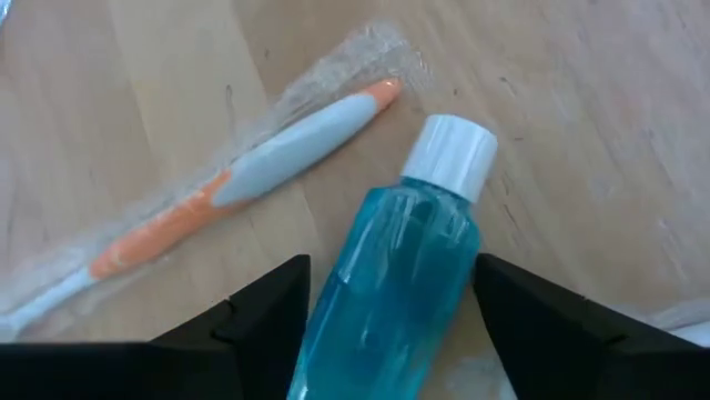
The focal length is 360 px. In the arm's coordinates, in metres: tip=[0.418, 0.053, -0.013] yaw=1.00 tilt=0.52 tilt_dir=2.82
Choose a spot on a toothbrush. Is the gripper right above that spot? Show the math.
Toothbrush: pixel (314, 137)
Spot straight below the gripper: (391, 266)
Error right in the image ≈ -0.020 m
Error up in the image ≈ 0.036 m
Image right, in the arm's axes = (cos(yaw), sin(yaw)) = (cos(1.00), sin(1.00)) = (0.540, 0.841)
Image up, in the arm's axes = (-sin(yaw), cos(yaw)) = (-0.841, 0.540)
Move = error right × image right + error up × image up = -0.020 × (0.540, 0.841) + 0.036 × (-0.841, 0.540) = (-0.041, 0.003) m
New position = tip + move = (0.418, 0.053) + (-0.041, 0.003) = (0.377, 0.056) m
Distance to move = √((-0.041)² + 0.003²) = 0.041 m
Lined up (within 0.02 m)? 0.041 ≥ 0.02, so no
